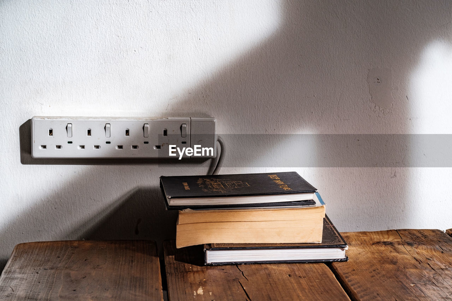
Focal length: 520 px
The photo places the electrical socket at pixel 120,136 at a depth of 75.6 cm.
From the viewpoint of this photo, the stack of books at pixel 252,217 is 67.2 cm away.
Of pixel 228,212 and pixel 365,145, the camera is closer to pixel 228,212.
From where the picture was taken, the hardcover book with dark cover at pixel 236,189 is about 68.8 cm away.
In camera coordinates, pixel 115,203 has a depth of 79.5 cm.
